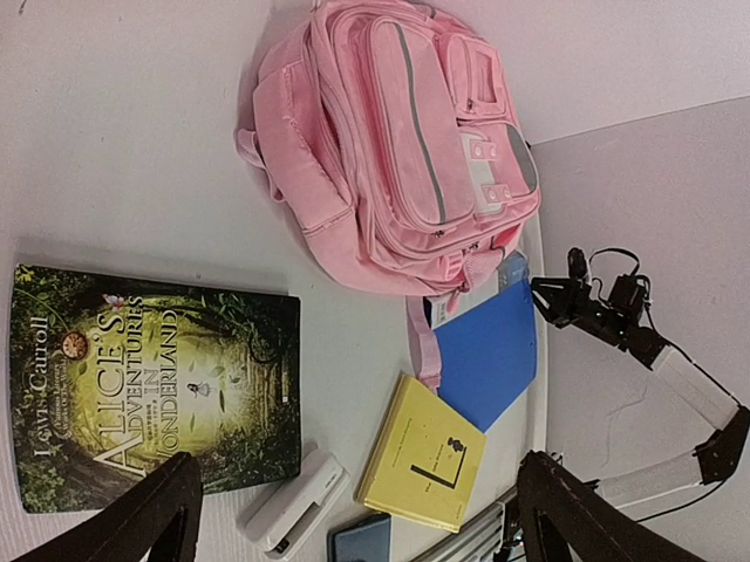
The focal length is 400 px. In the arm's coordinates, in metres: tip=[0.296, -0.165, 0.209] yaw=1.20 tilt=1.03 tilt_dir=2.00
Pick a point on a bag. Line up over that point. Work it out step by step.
Bag: at (387, 137)
Spot straight below the gripper: (137, 397)
Error right in the picture ≈ 0.158 m
Error up in the picture ≈ 0.216 m
Picture right, in the arm's axes = (cos(yaw), sin(yaw)) = (cos(1.20), sin(1.20)) = (0.362, 0.932)
Picture up, in the arm's axes = (-sin(yaw), cos(yaw)) = (-0.932, 0.362)
Move = error right * picture right + error up * picture up = 0.158 * (0.362, 0.932) + 0.216 * (-0.932, 0.362) = (-0.144, 0.225) m
Target = tip + move = (0.296, -0.165) + (-0.144, 0.225) = (0.152, 0.060) m
Distance to move = sqrt((-0.144)^2 + 0.225^2) = 0.267 m
Lined up to begin with (within 0.02 m)? 0.267 >= 0.02, so no
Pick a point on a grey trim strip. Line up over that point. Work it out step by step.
Grey trim strip: at (402, 38)
Spot straight below the gripper: (137, 397)
Error right in the picture ≈ 0.165 m
Error up in the picture ≈ 0.334 m
Picture right, in the arm's axes = (cos(yaw), sin(yaw)) = (cos(1.20), sin(1.20)) = (0.362, 0.932)
Picture up, in the arm's axes = (-sin(yaw), cos(yaw)) = (-0.932, 0.362)
Move = error right * picture right + error up * picture up = 0.165 * (0.362, 0.932) + 0.334 * (-0.932, 0.362) = (-0.252, 0.275) m
Target = tip + move = (0.296, -0.165) + (-0.252, 0.275) = (0.044, 0.110) m
Distance to move = sqrt((-0.252)^2 + 0.275^2) = 0.373 m
Lined up to begin with (within 0.02 m)? 0.373 >= 0.02, so no
